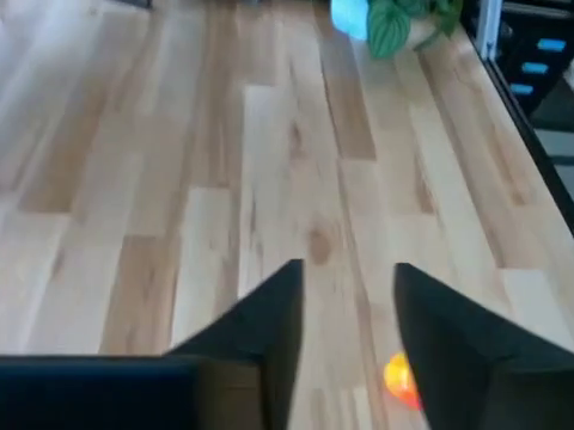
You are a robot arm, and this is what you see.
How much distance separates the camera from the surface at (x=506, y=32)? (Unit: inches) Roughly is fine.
24 in.
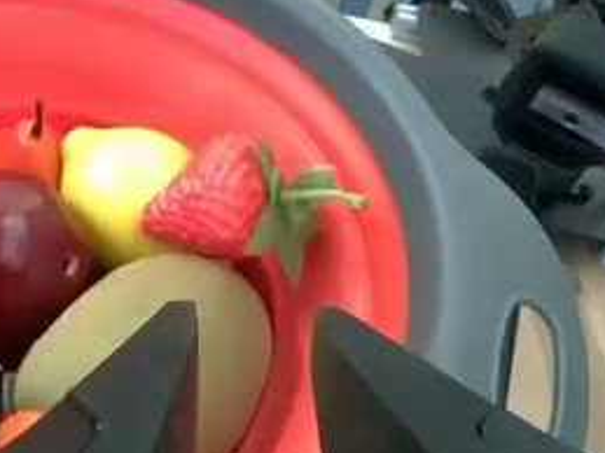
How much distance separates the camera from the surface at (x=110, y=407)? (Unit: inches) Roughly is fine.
3 in.
